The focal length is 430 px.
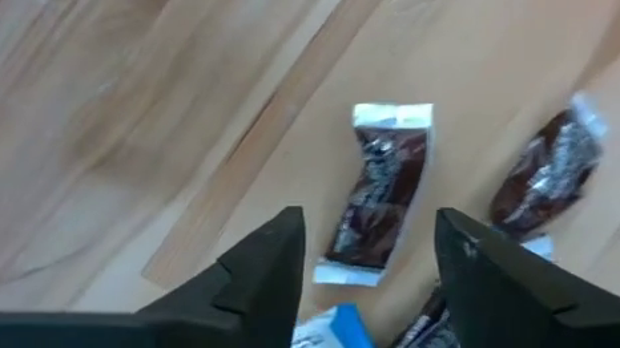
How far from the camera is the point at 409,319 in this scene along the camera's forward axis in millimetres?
190

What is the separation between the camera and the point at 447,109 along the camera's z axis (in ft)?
0.56

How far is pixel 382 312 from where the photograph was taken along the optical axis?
0.19 meters

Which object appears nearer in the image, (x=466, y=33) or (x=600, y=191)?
(x=466, y=33)

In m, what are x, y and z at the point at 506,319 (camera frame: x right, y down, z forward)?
(0.033, 0.024, 0.071)

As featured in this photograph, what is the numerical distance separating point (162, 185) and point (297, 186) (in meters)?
0.05

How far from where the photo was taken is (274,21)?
14.7cm

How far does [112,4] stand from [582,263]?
9.06 inches

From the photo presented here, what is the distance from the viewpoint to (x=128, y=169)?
14.9 cm

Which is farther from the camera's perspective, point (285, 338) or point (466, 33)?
point (466, 33)

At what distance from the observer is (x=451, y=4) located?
15.8cm

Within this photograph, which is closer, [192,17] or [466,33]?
[192,17]

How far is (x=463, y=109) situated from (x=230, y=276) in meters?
0.13

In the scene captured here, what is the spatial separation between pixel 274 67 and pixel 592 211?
0.544 feet

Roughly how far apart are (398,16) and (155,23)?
85mm

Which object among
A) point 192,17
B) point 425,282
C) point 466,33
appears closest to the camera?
point 192,17

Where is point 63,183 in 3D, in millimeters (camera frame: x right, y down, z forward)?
(-81, 3, 146)

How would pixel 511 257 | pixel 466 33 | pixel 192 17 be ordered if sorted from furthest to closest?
pixel 466 33 → pixel 192 17 → pixel 511 257

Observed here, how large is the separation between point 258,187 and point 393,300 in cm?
7.8

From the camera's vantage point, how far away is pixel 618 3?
0.17 metres

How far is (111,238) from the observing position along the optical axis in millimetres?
154

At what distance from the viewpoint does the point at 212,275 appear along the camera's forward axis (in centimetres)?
7.1

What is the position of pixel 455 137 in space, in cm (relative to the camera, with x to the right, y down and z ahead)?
(6.0, -1.5, 17.3)
